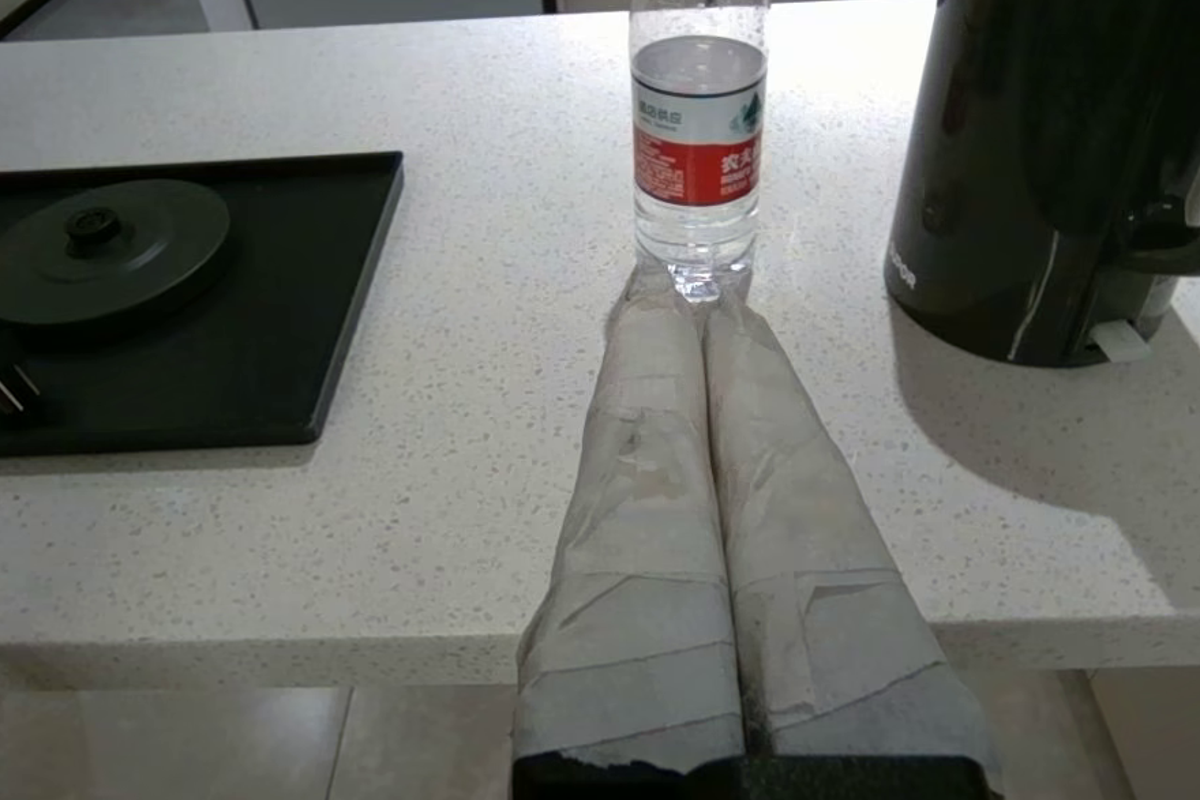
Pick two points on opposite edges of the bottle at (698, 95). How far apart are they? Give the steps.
True span ≈ 5.7 cm
Endpoints: (632, 93), (762, 98)
Span in the image = √((762 − 632)² + (98 − 93)²) = 130 px
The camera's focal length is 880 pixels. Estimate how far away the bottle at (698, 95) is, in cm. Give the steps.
Distance = focal length × true span / span in the image = 880 × 5.7 / 130 = 38.6 cm
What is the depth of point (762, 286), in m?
0.459
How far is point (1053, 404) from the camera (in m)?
0.391
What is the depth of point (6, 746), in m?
1.216
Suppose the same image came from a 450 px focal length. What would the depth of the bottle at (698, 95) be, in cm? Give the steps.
Distance = focal length × true span / span in the image = 450 × 5.7 / 130 = 19.7 cm
